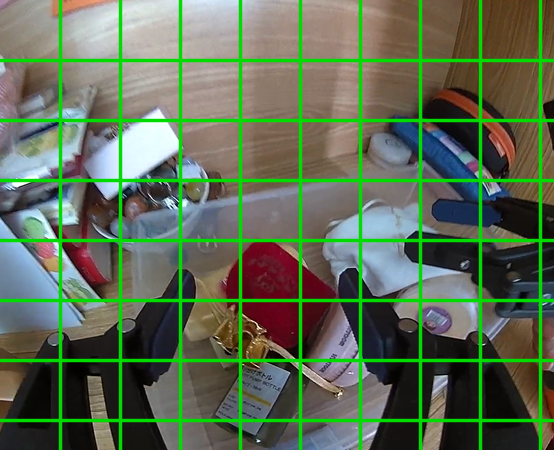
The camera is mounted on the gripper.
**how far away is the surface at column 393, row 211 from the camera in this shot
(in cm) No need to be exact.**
Roughly 20 centimetres

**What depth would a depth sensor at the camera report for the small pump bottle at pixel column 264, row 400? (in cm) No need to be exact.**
Roughly 12 centimetres

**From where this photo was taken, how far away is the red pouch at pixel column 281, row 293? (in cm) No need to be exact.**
Roughly 16 centimetres

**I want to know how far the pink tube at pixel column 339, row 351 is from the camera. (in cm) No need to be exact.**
Roughly 12 centimetres

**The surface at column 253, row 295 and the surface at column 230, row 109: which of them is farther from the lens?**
The surface at column 230, row 109

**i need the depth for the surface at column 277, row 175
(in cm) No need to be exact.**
Roughly 32 centimetres

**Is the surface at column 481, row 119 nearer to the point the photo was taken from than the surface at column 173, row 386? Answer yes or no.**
No

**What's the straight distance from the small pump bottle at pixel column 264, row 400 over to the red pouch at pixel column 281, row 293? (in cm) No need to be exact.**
Roughly 7 centimetres

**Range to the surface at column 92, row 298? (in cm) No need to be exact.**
Roughly 17 centimetres

